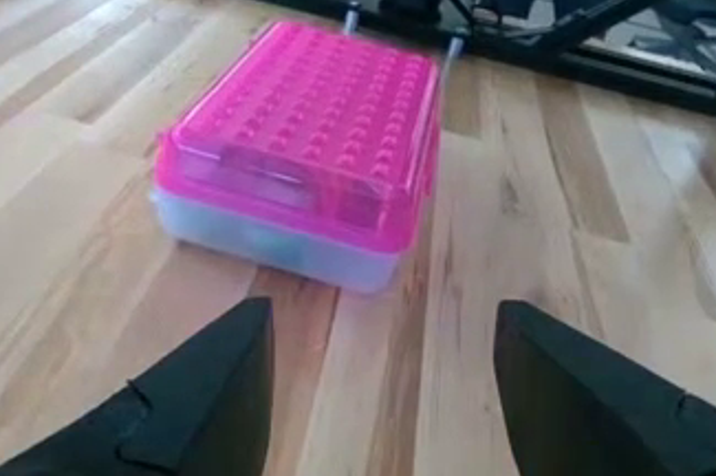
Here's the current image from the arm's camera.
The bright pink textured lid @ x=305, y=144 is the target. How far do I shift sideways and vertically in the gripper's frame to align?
Shift 0.024 meters left and 0.031 meters down.

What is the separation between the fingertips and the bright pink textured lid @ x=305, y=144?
Estimated at 0.241 meters.

